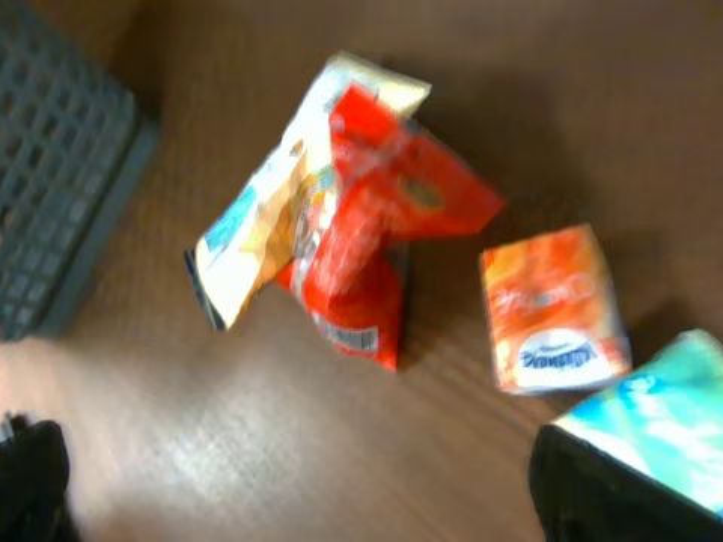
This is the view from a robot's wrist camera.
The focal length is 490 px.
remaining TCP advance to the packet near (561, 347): 0.115 m
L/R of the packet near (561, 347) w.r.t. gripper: right
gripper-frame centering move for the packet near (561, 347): 0.119 m right, 0.052 m down
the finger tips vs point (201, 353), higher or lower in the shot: lower
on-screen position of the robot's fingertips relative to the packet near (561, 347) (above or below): below
